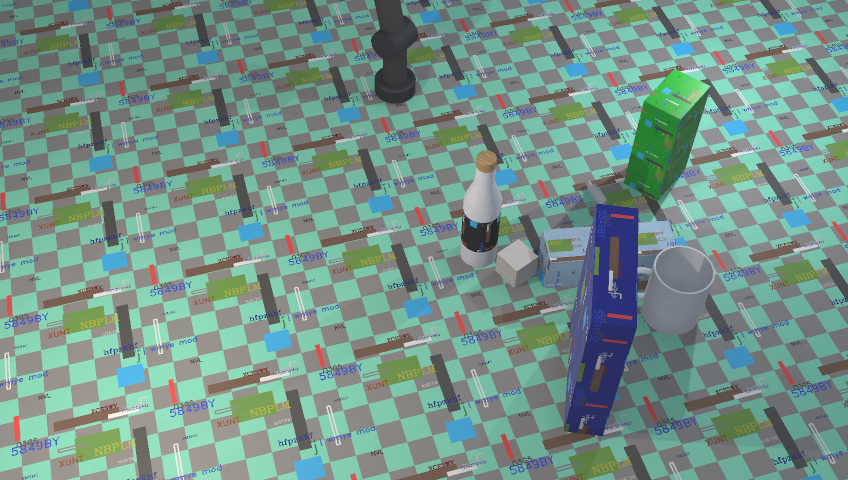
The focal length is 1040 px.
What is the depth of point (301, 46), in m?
2.037
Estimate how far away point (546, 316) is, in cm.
164.8
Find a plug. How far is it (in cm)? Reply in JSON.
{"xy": [595, 193], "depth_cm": 178.9}
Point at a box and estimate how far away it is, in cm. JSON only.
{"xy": [602, 319], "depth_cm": 130.0}
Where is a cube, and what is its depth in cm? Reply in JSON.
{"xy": [516, 263], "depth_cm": 165.4}
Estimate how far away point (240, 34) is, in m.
2.056
